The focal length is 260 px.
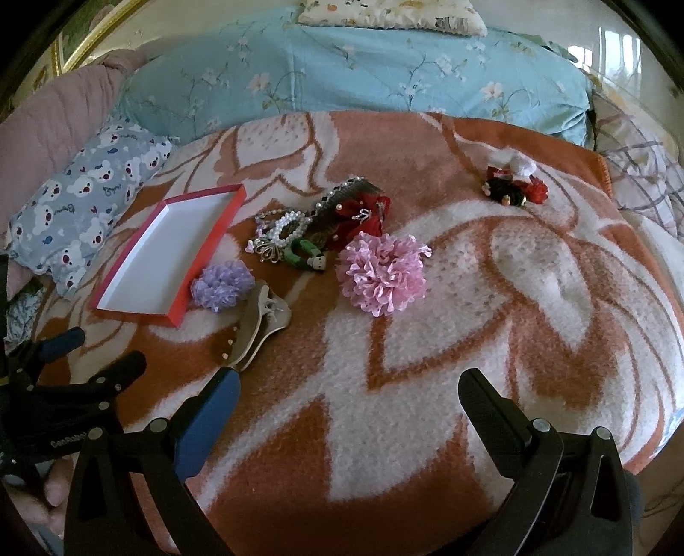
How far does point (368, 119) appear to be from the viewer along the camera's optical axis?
19.43 inches

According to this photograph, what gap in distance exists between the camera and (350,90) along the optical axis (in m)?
0.48

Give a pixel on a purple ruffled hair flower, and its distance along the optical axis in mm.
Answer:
(222, 285), 277 mm

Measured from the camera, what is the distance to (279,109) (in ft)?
1.73

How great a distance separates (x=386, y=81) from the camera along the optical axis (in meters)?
0.46

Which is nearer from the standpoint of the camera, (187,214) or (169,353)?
(169,353)

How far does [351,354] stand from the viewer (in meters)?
0.22

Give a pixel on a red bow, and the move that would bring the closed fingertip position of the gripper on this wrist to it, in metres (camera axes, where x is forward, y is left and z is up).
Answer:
(364,218), offset (0.188, -0.021, 0.129)

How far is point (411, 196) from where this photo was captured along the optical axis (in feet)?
1.21

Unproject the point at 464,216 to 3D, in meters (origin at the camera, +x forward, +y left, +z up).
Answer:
(0.321, -0.159, 0.104)

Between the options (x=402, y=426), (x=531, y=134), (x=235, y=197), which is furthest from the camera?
(x=531, y=134)

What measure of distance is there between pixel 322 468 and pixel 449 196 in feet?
1.23

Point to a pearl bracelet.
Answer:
(289,229)

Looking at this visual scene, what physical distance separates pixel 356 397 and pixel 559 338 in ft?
0.66

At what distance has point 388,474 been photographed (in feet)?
0.51

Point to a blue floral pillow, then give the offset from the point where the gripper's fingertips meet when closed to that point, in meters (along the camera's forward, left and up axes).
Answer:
(342, 73), offset (0.322, 0.009, 0.542)

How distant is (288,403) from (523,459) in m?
0.18

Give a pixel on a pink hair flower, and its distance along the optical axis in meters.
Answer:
(385,274), 0.223 meters

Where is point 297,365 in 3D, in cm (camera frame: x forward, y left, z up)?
(22.5, 4.3, -6.3)

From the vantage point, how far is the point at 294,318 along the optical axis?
0.870 feet

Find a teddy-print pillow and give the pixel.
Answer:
(81, 205)

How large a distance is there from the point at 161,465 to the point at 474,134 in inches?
26.69
